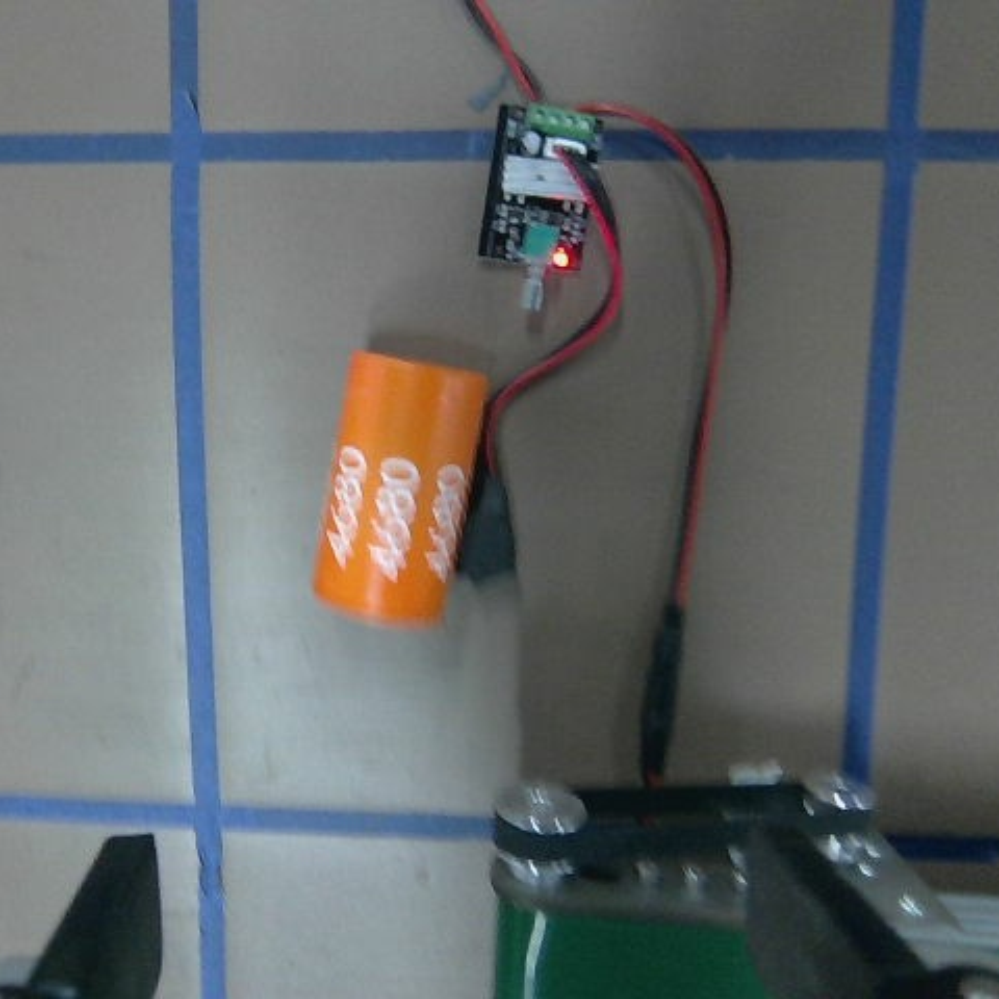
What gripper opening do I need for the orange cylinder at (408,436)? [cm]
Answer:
5
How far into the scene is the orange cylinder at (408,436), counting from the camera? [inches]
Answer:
12
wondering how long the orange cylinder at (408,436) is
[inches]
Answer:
3
